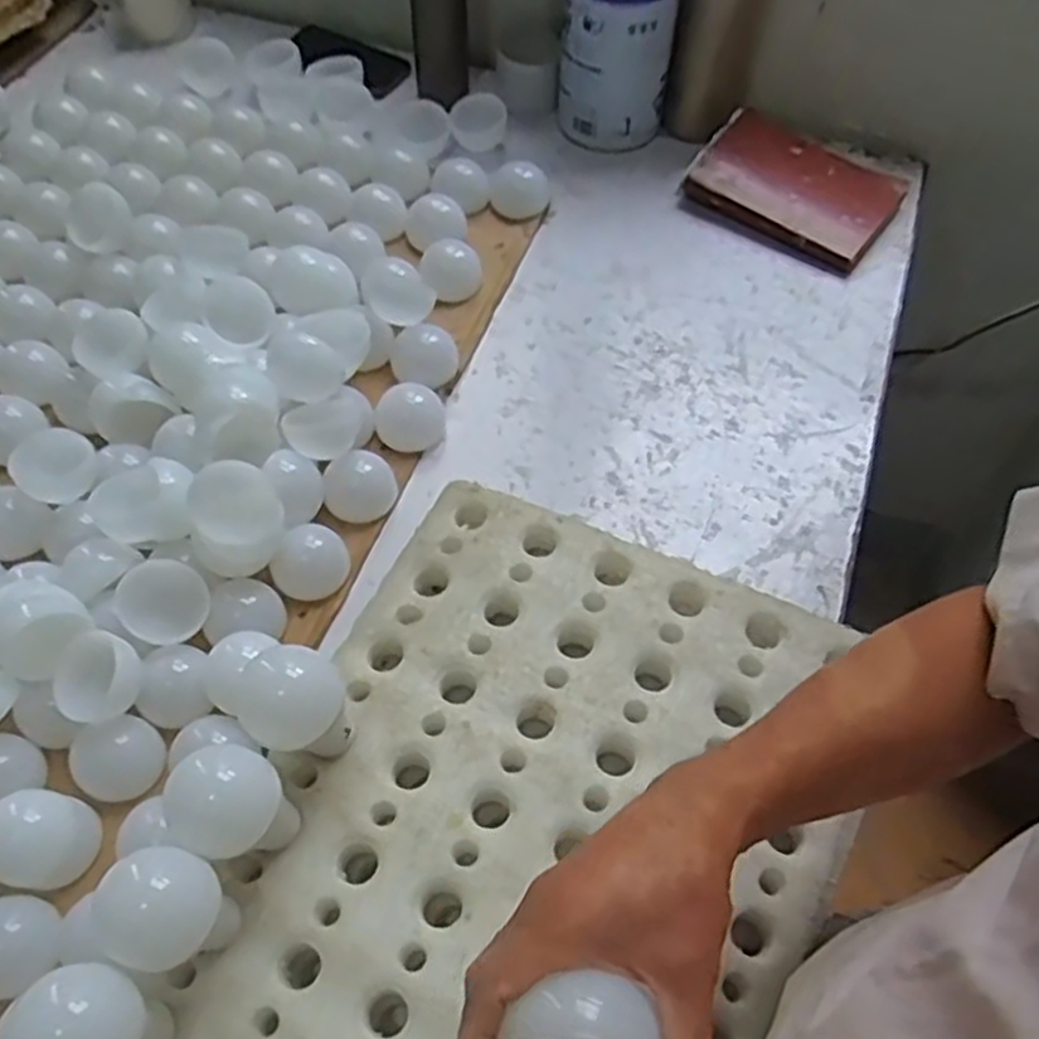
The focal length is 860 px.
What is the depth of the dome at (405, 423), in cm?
79.7
